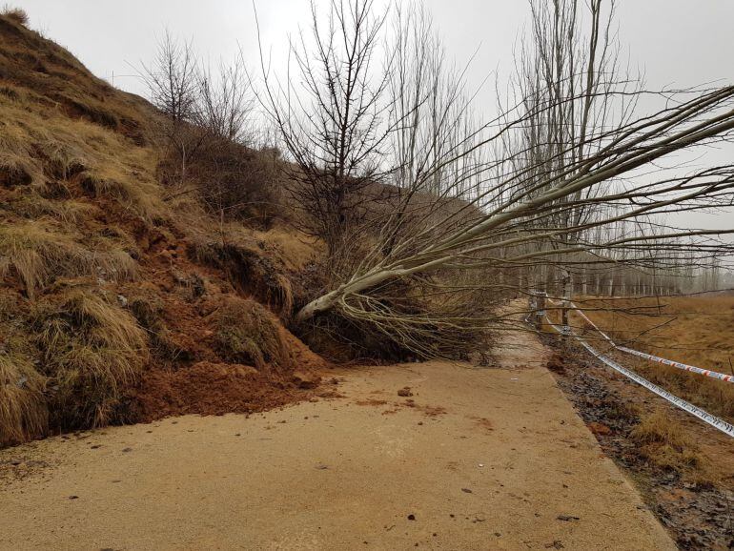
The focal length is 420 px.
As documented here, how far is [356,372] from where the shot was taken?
504cm

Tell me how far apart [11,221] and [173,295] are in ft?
5.62

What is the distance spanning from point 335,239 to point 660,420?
15.4ft

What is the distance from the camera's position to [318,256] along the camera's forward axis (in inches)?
297

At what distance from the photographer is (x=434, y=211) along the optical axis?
191 inches

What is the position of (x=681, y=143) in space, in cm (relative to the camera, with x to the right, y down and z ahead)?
(172, -72, 228)

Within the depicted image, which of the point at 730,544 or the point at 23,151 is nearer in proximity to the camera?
the point at 730,544

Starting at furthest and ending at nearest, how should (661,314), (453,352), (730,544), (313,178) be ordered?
1. (313,178)
2. (453,352)
3. (661,314)
4. (730,544)

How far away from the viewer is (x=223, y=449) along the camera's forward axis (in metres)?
2.64

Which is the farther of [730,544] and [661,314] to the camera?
[661,314]

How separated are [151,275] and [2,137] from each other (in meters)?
2.67

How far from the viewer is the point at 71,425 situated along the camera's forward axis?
2.78m

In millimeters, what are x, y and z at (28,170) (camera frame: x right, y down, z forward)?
(-3953, -1229, 4867)

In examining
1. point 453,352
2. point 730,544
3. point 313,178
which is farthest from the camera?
point 313,178

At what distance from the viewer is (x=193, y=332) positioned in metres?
3.93

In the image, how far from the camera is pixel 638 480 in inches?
110

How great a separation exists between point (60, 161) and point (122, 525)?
531 centimetres

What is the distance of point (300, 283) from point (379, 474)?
13.3ft

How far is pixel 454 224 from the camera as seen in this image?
14.1ft

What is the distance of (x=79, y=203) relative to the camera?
495 cm

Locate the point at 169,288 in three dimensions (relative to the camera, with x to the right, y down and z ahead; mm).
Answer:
(-2106, 137, 4441)

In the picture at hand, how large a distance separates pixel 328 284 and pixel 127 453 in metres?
3.67

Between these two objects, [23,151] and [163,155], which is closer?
[23,151]
